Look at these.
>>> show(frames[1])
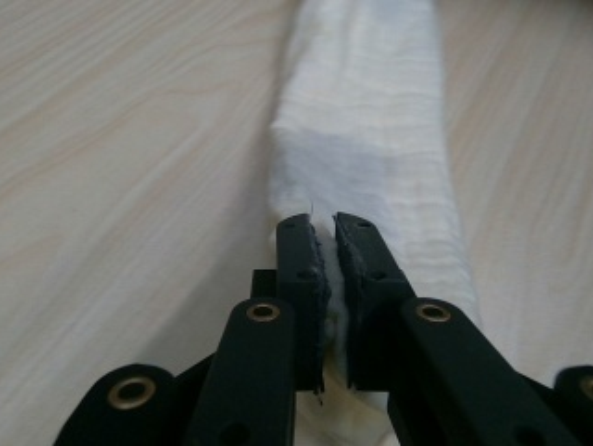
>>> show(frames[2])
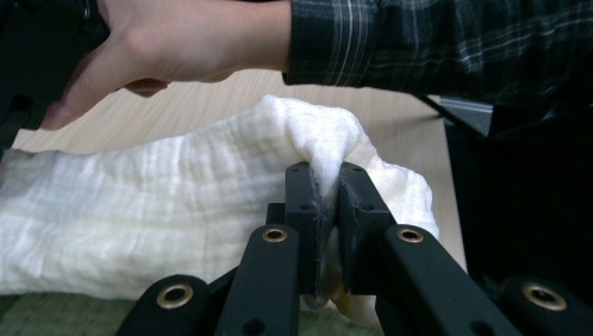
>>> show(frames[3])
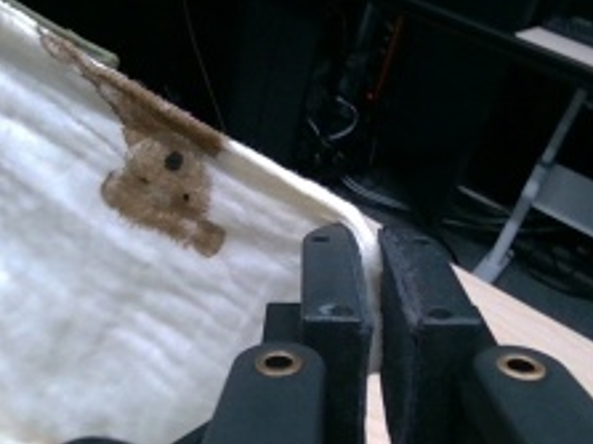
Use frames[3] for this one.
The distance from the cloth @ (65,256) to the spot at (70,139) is 1.4 inches.
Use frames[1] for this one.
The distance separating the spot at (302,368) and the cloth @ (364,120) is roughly 5.3 inches.
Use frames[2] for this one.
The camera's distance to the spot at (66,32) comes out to 5.6 inches.
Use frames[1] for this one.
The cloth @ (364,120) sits 7.3 inches from the camera.
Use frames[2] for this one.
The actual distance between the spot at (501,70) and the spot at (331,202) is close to 7.6 inches.
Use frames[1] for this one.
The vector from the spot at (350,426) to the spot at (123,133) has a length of 5.6 inches.
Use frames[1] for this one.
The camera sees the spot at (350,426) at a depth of 4.1 inches.
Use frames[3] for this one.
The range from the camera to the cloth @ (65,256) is 7.1 inches.
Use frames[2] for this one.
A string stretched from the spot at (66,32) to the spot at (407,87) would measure 8.3 inches.
